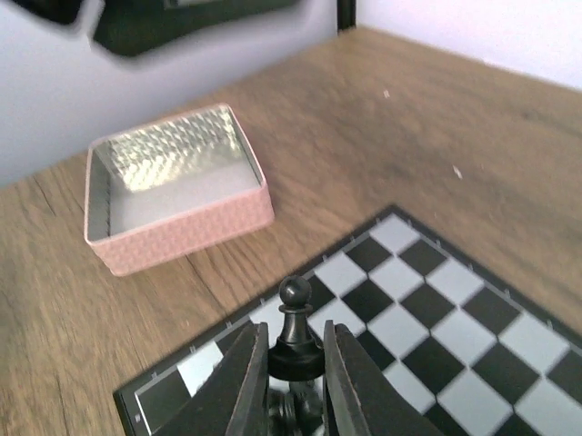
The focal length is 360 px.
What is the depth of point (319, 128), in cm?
46.8
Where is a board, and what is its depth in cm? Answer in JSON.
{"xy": [477, 358], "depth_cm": 23.7}
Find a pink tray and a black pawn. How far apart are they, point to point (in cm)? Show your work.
Pink tray: at (176, 185), depth ≈ 43.4 cm
Black pawn: at (296, 358), depth ≈ 9.1 cm
Difference in the image plane ≈ 15.9 cm
Depth difference = 43.4 - 9.1 = 34.3 cm
Distance = √(difference in the image plane² + depth difference²) = √(15.9² + 34.3²) = 37.8 cm
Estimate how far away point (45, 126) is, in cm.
51.3
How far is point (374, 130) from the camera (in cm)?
45.2
